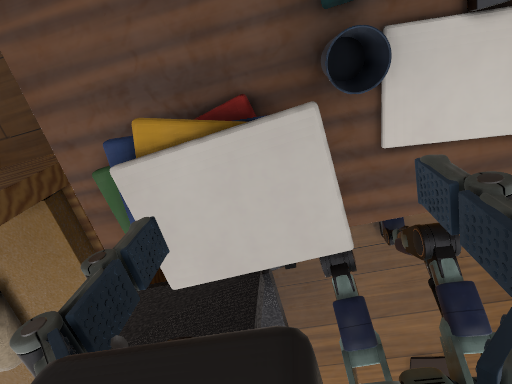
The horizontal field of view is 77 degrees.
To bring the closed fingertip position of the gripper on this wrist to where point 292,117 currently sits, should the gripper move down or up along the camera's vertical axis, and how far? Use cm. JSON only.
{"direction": "up", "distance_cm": 9.2}

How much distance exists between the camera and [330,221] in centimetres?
40.4

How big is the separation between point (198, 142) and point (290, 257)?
7.61 inches

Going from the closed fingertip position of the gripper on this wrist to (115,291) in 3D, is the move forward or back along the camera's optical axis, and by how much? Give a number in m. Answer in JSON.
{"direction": "back", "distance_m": 0.036}

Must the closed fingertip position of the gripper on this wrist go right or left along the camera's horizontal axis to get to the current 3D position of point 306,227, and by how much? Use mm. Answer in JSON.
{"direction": "right", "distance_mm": 52}

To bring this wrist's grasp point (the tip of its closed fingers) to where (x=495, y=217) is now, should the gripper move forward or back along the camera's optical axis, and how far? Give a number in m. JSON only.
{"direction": "back", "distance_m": 0.073}

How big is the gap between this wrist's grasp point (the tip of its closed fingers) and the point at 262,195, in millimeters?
226

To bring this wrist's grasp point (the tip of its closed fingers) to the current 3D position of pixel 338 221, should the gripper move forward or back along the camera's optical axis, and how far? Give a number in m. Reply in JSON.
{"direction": "forward", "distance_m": 0.232}

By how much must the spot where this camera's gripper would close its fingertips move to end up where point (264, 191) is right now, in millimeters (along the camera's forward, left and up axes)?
(224, 3, 10)

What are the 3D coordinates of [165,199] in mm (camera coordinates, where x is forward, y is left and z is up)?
(411, 116, -10)

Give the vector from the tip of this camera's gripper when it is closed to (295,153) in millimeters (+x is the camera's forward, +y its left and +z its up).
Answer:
(201, -33, 54)

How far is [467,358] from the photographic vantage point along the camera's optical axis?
1.615 m

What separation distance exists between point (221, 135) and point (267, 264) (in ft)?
0.611

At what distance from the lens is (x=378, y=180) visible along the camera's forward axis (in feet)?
1.608

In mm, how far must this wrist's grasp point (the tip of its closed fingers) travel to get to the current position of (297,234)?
252

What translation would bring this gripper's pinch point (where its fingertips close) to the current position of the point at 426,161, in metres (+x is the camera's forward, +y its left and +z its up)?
(-0.025, -0.065, 0.023)

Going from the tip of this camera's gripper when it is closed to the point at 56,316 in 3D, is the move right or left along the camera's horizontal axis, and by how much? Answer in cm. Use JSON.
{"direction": "left", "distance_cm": 8.4}

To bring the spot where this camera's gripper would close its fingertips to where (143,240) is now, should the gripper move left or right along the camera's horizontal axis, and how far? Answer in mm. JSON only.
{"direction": "left", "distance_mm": 70}

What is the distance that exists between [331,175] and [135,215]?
259 mm

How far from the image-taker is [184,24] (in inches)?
16.78
